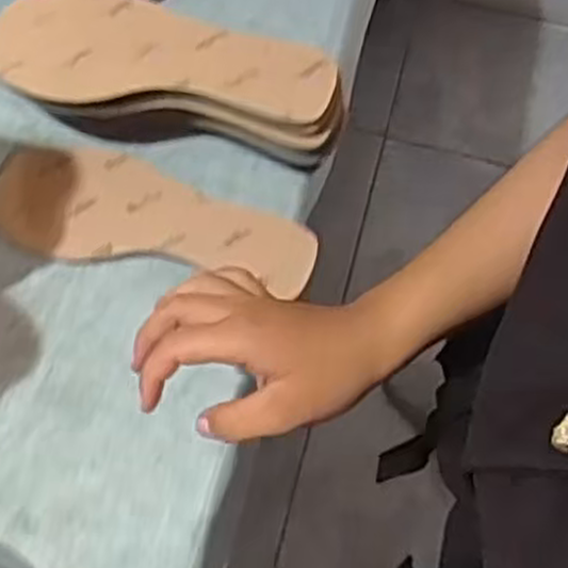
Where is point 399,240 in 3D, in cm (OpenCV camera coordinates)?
(19.6, -7.9, 144.6)

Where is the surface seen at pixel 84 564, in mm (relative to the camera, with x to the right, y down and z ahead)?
(-124, 171, 570)

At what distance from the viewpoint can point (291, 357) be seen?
0.436 meters

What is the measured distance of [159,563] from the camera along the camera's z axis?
1.859 feet

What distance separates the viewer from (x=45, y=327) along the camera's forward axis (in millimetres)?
618

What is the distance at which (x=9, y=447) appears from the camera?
0.597m

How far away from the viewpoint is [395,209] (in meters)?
1.438

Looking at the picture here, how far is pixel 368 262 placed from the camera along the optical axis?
1444mm

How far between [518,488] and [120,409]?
0.352 metres

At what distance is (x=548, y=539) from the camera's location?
291mm

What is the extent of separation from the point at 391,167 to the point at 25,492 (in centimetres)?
97.3

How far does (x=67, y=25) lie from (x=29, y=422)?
27.4 cm

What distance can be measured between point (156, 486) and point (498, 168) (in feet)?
3.380

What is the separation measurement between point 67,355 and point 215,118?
0.195m

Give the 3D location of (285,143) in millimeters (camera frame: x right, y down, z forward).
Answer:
(1, -99, 583)

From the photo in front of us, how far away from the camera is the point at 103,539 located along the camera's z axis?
0.575m

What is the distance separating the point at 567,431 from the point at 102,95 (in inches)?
15.79

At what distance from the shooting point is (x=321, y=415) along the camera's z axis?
43.9 centimetres
